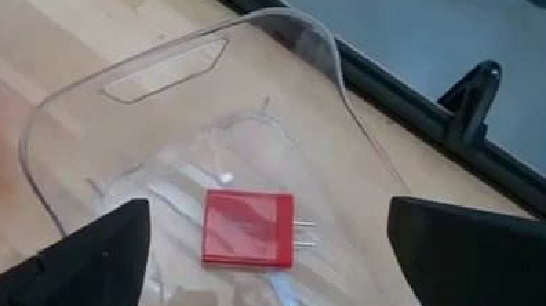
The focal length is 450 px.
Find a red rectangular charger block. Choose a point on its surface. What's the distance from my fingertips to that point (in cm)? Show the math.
Where the fingertips would meet: pixel (276, 218), depth: about 10.9 cm
Red rectangular charger block: pixel (248, 218), depth: about 27.9 cm
Forward = object depth - fingertip depth = 27.9 - 10.9 = 17.0 cm
Right of the fingertips: about 0.0 cm
Down from the fingertips: about 2.9 cm
Total distance = sqrt(forward^2 + right^2 + down^2) = sqrt(17.0^2 + 0.0^2 + 2.9^2) = 17.2 cm
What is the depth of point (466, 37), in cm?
146.6
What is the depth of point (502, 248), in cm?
7.0
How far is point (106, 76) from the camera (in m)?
0.338
